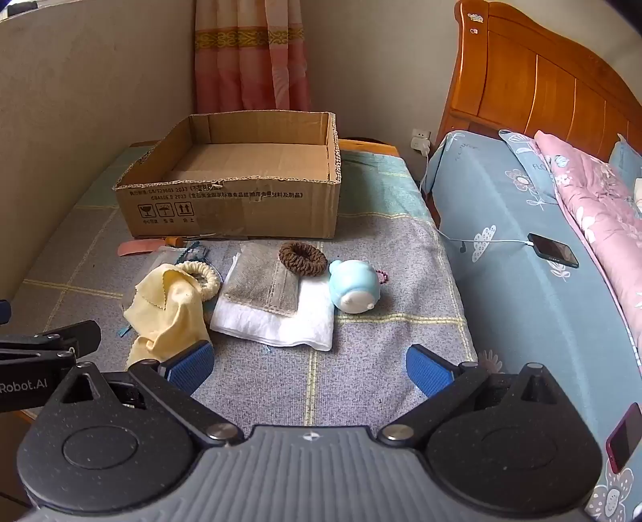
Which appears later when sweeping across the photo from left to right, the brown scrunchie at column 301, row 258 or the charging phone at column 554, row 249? the charging phone
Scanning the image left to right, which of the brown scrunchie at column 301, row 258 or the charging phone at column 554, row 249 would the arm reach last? the charging phone
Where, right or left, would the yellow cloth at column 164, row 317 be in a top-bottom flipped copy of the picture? left
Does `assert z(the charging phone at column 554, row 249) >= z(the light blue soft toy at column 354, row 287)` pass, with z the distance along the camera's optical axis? yes
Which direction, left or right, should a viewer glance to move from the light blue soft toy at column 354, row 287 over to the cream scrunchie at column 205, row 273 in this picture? left
